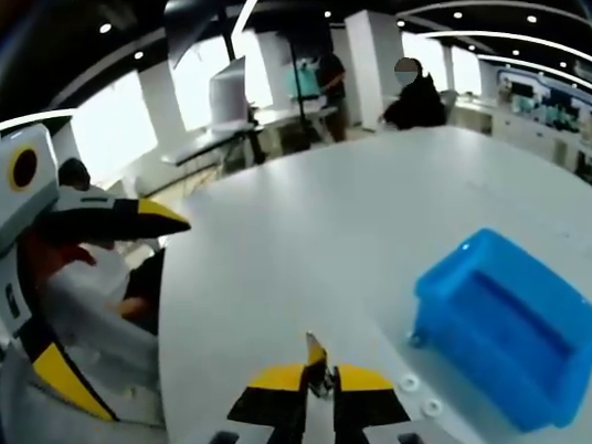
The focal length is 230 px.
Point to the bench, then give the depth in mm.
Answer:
(295, 245), 315 mm

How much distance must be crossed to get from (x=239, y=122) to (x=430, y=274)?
0.67m

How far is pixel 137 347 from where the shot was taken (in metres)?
0.19

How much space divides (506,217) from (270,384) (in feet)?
1.32

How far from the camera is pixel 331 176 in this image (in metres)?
0.50

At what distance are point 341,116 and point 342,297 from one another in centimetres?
230.9

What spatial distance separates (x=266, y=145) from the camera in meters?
2.62

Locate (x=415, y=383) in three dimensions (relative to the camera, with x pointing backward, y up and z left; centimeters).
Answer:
(-13.1, -12.3, -9.0)

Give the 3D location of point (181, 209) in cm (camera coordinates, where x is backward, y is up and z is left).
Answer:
(-53.9, 3.8, 28.7)

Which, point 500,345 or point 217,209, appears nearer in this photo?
point 500,345

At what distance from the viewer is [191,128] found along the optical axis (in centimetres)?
361.0

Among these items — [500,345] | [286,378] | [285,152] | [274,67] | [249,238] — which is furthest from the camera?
[274,67]

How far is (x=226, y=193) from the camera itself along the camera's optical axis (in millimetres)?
543

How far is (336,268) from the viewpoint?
0.26m

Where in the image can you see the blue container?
[515,334]

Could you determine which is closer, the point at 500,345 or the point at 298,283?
the point at 500,345

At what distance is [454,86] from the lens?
3648 mm

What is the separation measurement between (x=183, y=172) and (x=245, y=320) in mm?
4314

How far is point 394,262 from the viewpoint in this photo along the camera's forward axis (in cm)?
24.8
